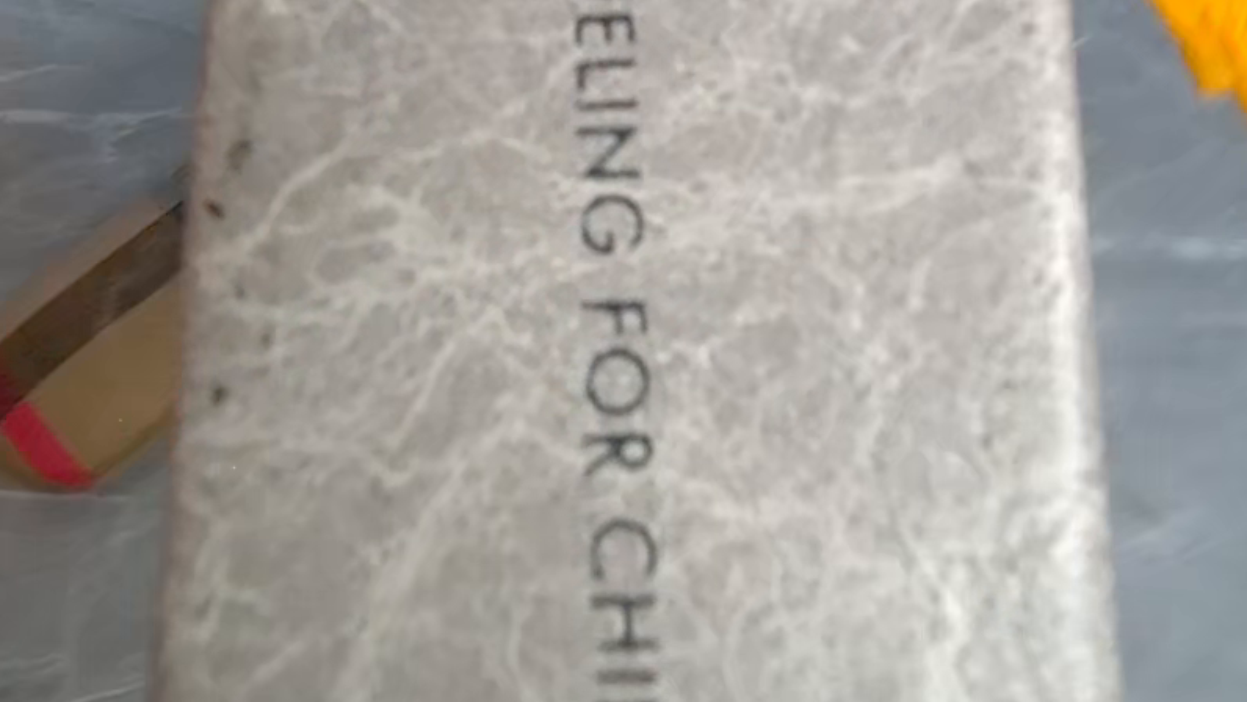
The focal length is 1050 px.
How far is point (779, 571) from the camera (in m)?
0.07
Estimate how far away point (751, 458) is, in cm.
7.3
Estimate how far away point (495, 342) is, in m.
0.07
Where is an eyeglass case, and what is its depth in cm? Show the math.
Location: (633, 262)
Edge pixels: (188, 225), (1083, 225)
Size in pixels = 1083 - 188 = 895 px
Actual size ~ 6.6 cm
Depth = focal length * actual size / size in pixels = 1050 * 6.6 / 895 = 7.7 cm
